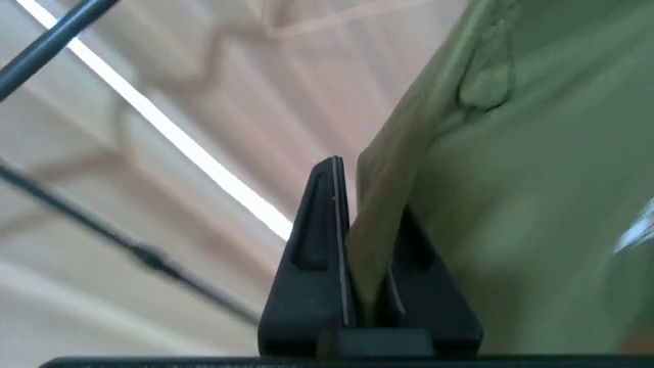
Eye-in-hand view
Question: Say which is more distant from the camera: the point at (106, 228) or the point at (95, 139).
Answer: point at (95, 139)

Question: Say which is more distant from the camera: the point at (129, 274) or the point at (32, 51).
Answer: point at (129, 274)

Question: the depth at the point at (240, 131), in centimetres? A rough figure will do. Just the number.
Answer: 69

Question: What's the distance to the point at (241, 185) from the camera position, in centimetres? A rough figure will do. Just the number.
Answer: 72

Question: Let me check the distance from the point at (32, 51) to the point at (95, 139). In centimetres, please. A rough figure will do. Just the number.
Answer: 27

Question: please estimate depth for the point at (263, 73)
In centimetres, please. A rough figure will do. Just the number.
Answer: 65

